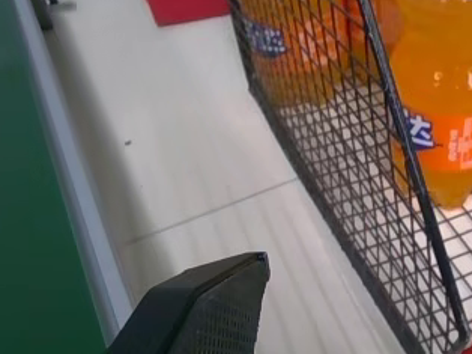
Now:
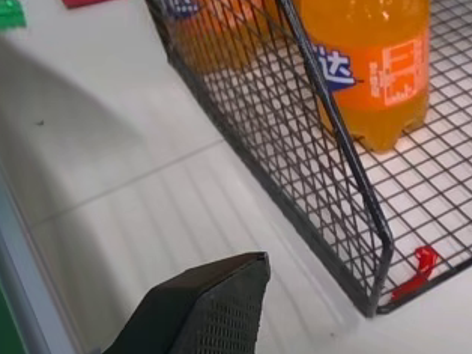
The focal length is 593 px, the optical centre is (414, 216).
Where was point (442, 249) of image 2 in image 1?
out of view
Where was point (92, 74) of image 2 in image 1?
[177, 97]
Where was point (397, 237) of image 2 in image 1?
[459, 300]
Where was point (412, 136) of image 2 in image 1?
out of view
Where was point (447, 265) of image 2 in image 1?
out of view
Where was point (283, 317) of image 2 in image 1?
out of view
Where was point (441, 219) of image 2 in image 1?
out of view
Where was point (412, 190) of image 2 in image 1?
out of view
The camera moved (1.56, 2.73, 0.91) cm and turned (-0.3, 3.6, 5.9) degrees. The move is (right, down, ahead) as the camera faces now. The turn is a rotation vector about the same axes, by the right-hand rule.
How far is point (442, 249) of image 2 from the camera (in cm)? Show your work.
Same point in image 1: out of view, so can't triangulate
Depth ≈ 26.7 cm
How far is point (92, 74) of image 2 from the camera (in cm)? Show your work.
Same point in image 1: (177, 97)
Lens distortion: too large to triangulate
Depth ≈ 37.7 cm
